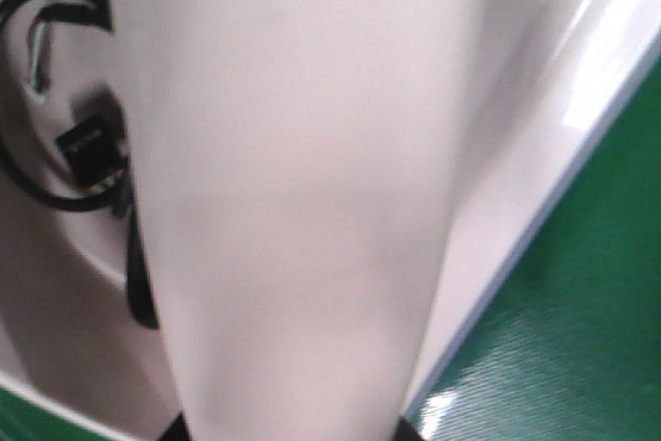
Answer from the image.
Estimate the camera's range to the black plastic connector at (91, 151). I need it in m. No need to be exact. 0.16 m
